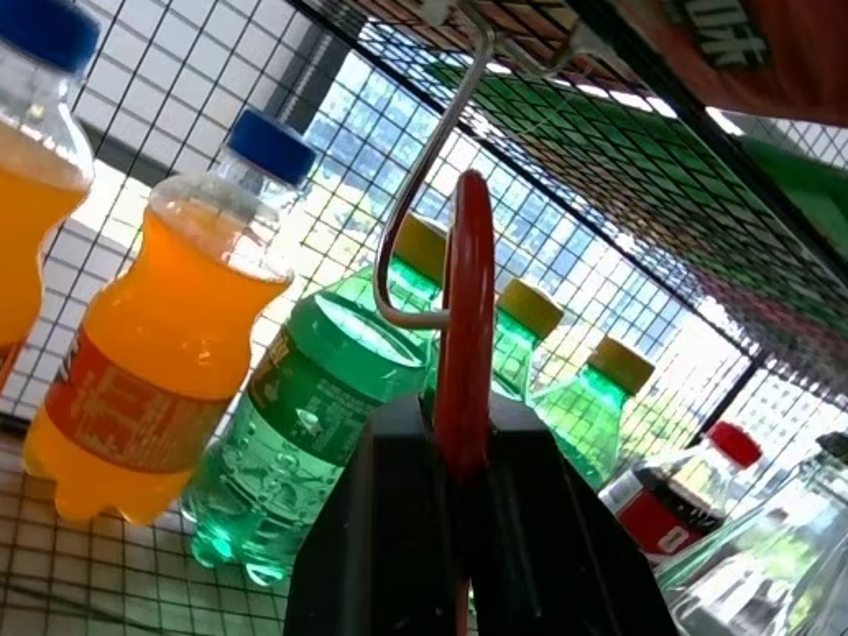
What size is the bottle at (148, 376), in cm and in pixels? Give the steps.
Real size ~ 16.0 cm
Opposite edges: (77, 520), (275, 123)
Size in pixels = sqrt((275 - 77)**2 + (520 - 123)**2) = 444 px
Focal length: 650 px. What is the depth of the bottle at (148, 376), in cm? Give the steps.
Depth = focal length * real size / size in pixels = 650 * 16.0 / 444 = 23.4 cm
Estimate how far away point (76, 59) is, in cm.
17.6
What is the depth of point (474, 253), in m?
0.08
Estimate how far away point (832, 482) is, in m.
0.18
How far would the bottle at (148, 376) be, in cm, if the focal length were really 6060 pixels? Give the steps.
Depth = focal length * real size / size in pixels = 6060 * 16.0 / 444 = 218.4 cm
